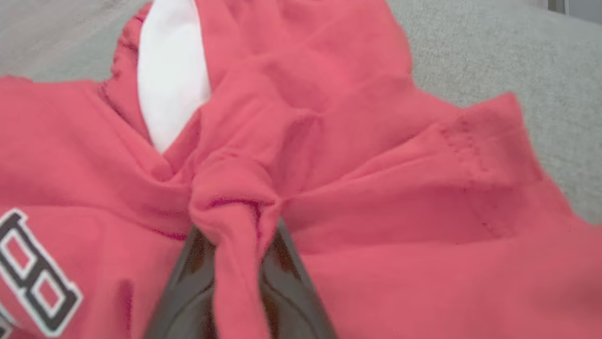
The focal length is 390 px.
Give the depth of the stitched hem at 478,150 relative to the camera. (in mm) Roughly is fine. Don't use digits.
=> One hundred fifteen millimetres
What's the z-distance of the point at 485,42 from the camera? (in mm) Roughly is fine. Don't use digits.
=> Two hundred seven millimetres
So is the point at 21,98 further from the camera than 60 millimetres, would you say? Answer yes or no.
=> Yes
